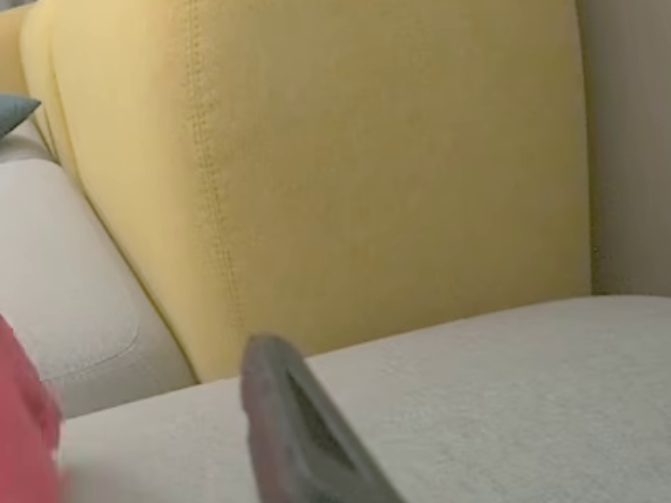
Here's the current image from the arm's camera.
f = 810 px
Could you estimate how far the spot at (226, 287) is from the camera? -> 62.1 cm.
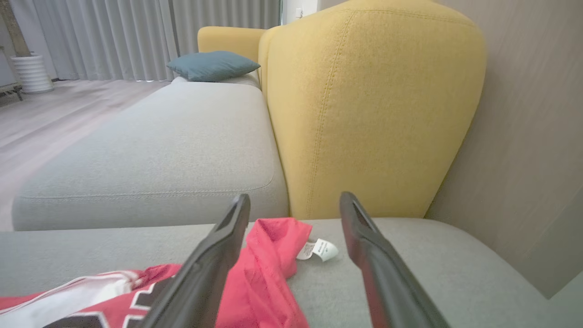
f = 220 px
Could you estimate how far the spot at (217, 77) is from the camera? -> 135.4 cm.
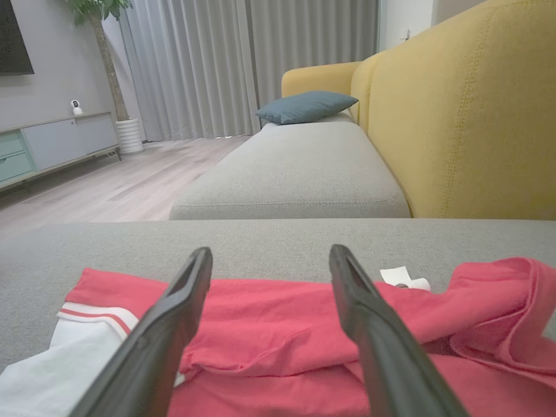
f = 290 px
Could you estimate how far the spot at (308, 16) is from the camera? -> 328.7 cm.
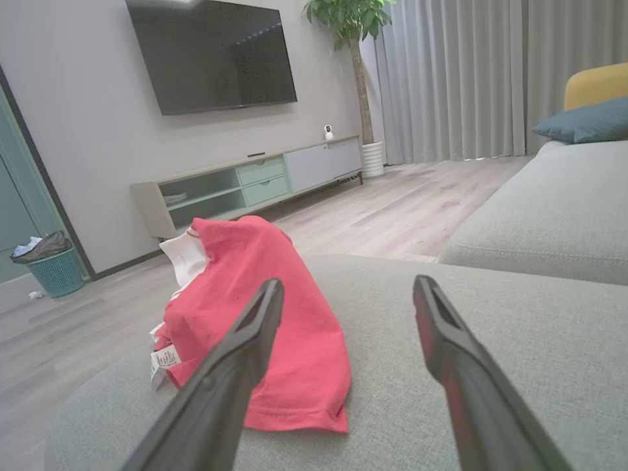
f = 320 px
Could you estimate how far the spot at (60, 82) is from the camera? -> 191.9 cm.
